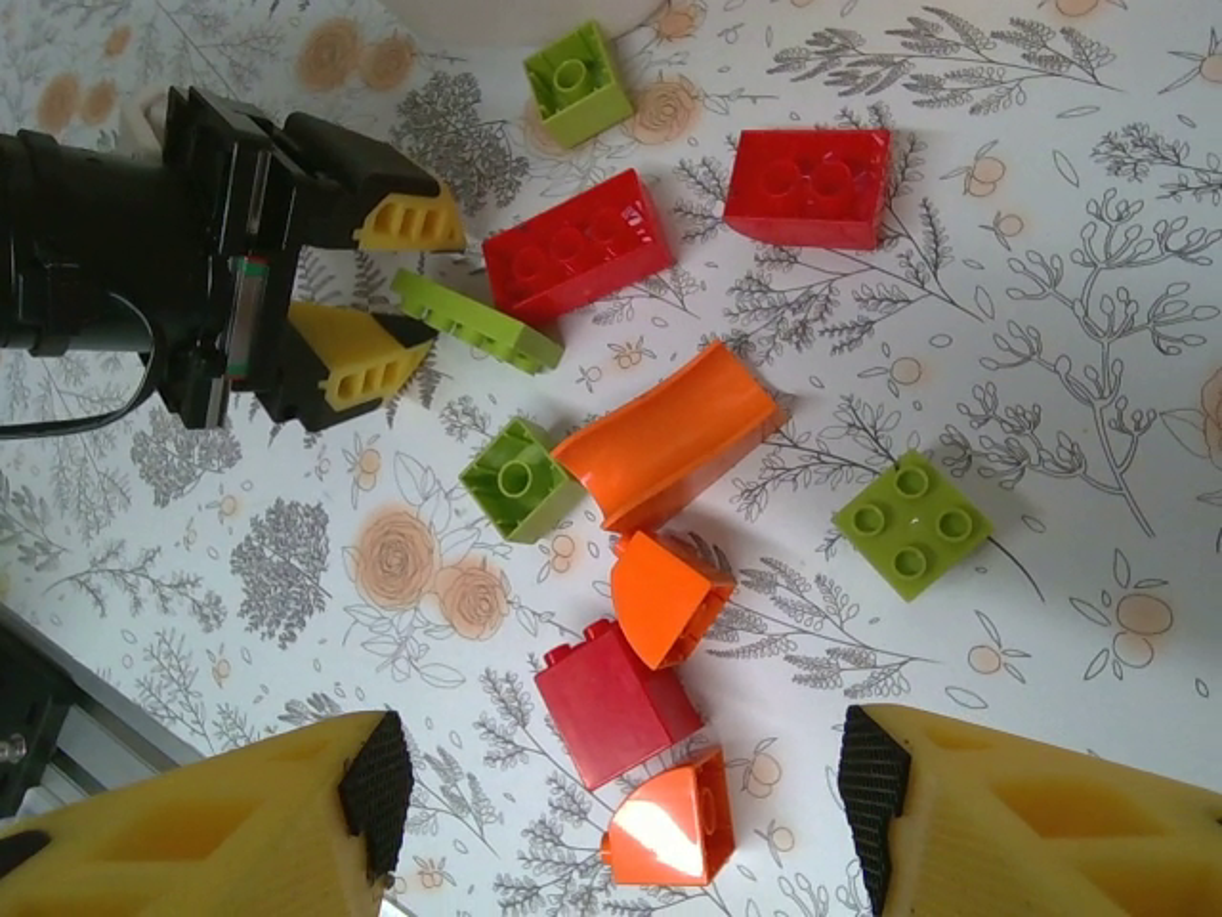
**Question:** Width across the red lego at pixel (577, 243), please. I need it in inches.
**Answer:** 1.5 in

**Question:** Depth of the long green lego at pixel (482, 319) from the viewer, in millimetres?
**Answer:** 263 mm

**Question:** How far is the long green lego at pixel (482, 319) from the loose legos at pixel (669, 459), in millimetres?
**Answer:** 85 mm

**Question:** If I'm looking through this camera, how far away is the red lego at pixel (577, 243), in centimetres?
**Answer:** 26.5 cm

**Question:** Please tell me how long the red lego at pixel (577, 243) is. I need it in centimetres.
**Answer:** 6.7 cm

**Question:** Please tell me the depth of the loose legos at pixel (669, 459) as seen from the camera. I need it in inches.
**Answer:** 9.3 in

